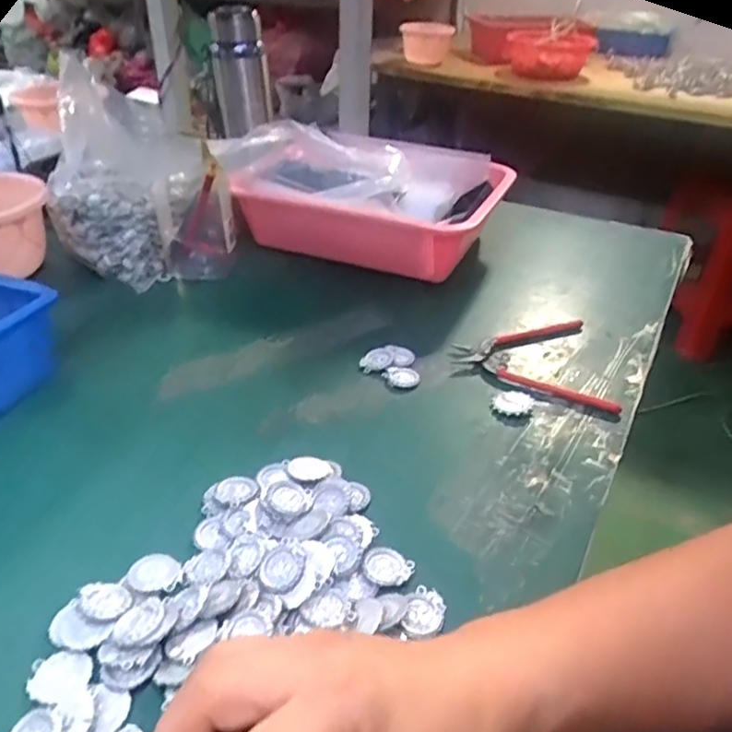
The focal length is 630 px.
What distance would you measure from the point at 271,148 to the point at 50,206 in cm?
24.2

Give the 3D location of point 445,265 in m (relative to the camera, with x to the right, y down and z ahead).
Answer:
(0.083, -0.105, 0.653)

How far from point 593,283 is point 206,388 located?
1.636 feet

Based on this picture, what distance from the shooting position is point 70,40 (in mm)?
2319

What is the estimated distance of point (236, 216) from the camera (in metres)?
0.717

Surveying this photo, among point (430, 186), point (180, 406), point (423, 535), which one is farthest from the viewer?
point (430, 186)

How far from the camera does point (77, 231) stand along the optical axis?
2.167 ft

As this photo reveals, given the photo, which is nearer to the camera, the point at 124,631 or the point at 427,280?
the point at 124,631

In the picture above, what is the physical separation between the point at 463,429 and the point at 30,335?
36.1cm

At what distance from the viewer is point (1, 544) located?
1.389ft

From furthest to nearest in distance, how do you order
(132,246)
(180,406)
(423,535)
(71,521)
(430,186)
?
1. (430,186)
2. (132,246)
3. (180,406)
4. (71,521)
5. (423,535)

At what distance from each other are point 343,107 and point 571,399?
0.495 metres

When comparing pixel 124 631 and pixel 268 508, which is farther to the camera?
pixel 268 508

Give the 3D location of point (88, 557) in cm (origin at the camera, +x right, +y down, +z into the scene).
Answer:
(-18.6, 12.8, 42.1)

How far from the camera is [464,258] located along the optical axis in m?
0.684

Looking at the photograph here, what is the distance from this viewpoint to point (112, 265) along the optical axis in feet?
2.188

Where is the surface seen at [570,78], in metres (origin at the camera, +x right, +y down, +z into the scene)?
(0.478, -0.671, 1.470)

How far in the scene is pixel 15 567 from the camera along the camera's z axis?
0.411 m

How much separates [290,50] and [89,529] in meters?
1.716

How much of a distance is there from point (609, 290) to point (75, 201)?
0.622m

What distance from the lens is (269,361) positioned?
0.563 meters

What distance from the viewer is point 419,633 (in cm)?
35.2

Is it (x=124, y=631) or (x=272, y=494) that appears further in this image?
(x=272, y=494)
